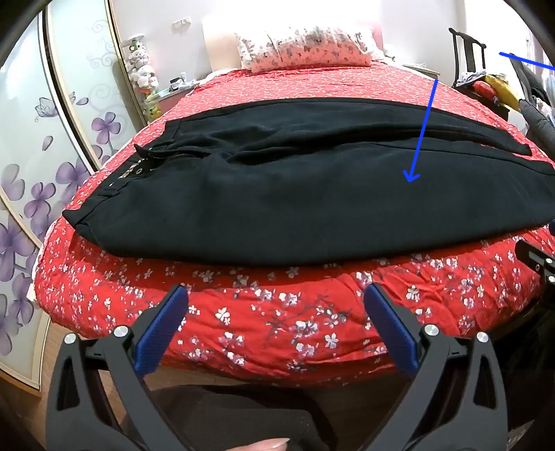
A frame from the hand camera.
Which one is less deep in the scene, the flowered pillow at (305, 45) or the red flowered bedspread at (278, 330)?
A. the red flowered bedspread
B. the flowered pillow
A

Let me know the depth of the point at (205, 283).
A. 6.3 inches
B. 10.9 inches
A

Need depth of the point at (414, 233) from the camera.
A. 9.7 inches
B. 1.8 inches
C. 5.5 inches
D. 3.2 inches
C

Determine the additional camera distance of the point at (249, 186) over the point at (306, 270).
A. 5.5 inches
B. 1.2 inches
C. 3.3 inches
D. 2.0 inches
D

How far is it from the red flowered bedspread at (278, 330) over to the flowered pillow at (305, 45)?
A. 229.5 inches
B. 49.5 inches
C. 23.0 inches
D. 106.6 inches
B

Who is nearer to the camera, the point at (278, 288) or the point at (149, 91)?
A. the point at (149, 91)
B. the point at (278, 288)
B

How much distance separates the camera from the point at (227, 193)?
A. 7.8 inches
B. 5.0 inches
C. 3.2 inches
A

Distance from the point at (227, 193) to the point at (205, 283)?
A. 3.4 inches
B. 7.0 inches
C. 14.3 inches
A

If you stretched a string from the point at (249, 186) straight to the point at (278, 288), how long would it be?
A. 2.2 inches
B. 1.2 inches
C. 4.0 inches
C

